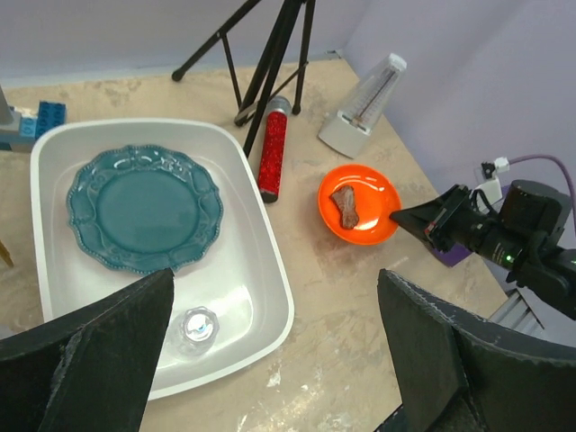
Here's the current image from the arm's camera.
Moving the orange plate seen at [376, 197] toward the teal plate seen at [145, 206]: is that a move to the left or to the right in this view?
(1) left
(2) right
(1) left
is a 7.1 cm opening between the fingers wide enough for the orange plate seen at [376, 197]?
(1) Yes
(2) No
(2) No
